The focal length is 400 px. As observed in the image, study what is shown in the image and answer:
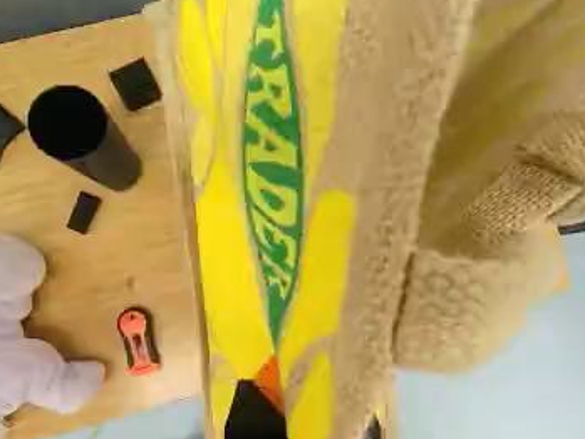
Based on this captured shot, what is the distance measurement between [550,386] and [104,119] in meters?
1.510

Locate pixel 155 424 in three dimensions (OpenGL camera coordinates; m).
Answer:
(-0.437, -0.642, -1.175)

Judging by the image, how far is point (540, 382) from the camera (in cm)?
128.2

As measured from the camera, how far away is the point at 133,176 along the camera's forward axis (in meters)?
0.614

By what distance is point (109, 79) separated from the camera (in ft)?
2.177

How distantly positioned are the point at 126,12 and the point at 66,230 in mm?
363

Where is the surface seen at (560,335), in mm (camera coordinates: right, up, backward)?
(923, -396, -1317)

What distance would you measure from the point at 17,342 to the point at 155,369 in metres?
0.177

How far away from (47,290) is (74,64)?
34.3 cm

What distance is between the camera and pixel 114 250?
61.0 cm

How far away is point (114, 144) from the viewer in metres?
0.513

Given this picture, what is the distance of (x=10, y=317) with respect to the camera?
51.9cm

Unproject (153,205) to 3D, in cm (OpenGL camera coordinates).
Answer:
(-21.2, 1.9, -62.9)

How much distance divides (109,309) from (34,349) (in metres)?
0.112

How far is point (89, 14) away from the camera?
0.702 meters

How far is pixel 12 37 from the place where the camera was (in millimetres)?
697

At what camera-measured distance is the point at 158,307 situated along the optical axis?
0.596 meters
